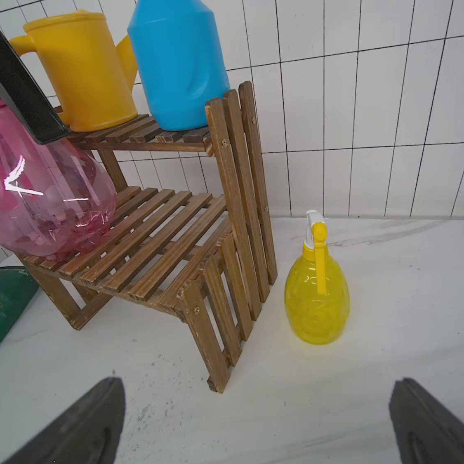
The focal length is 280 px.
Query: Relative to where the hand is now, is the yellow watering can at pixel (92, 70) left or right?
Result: Left
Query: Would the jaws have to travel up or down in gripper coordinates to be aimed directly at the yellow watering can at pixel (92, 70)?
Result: Up
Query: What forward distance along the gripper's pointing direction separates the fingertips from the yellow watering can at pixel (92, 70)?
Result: 33.9 cm
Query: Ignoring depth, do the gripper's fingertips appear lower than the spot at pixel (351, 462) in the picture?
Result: No
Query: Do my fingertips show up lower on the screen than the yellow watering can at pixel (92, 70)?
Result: Yes
